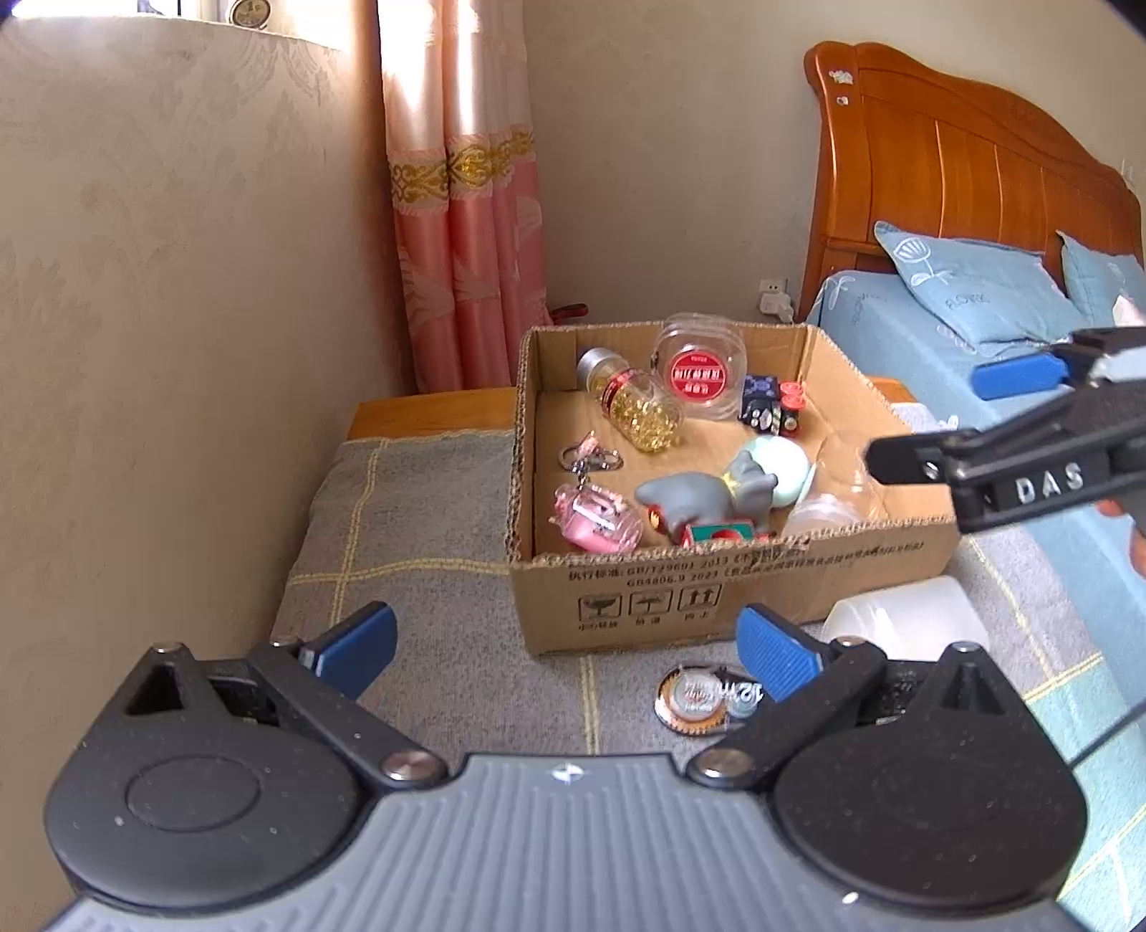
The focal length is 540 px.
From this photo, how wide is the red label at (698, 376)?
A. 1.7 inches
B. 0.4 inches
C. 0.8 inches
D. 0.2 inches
A. 1.7 inches
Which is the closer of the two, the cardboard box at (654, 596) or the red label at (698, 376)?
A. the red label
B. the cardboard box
B. the cardboard box
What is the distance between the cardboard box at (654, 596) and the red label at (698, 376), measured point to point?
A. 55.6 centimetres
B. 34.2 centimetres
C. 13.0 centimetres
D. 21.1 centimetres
D. 21.1 centimetres
